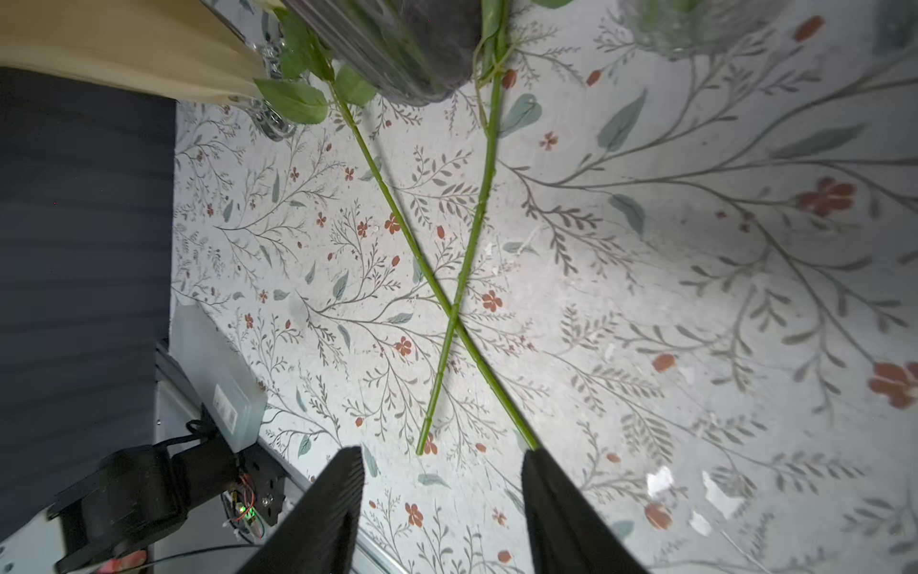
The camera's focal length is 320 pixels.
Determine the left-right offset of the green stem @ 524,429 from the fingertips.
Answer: About 51 mm right, I think.
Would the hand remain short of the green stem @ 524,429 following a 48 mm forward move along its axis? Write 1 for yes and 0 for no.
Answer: 1
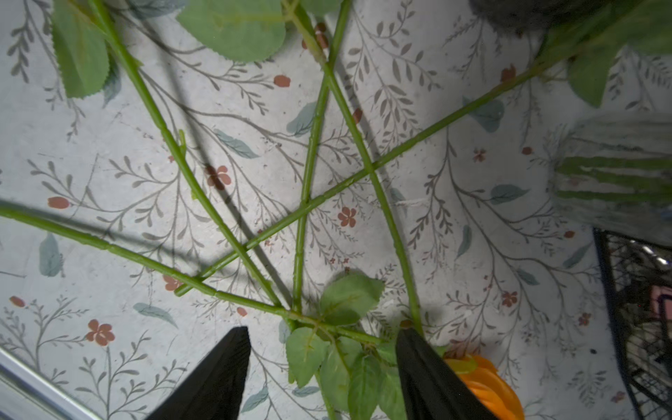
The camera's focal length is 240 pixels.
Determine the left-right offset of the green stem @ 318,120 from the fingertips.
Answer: About 6 mm left, I think.
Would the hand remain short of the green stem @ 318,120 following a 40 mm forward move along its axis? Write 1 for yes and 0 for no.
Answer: 1
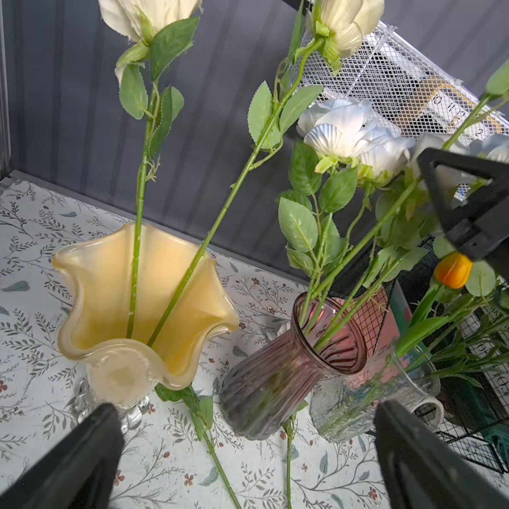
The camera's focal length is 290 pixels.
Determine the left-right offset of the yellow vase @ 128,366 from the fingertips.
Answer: About 87 mm left, I think.
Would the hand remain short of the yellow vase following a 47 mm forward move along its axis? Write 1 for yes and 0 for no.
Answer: 1
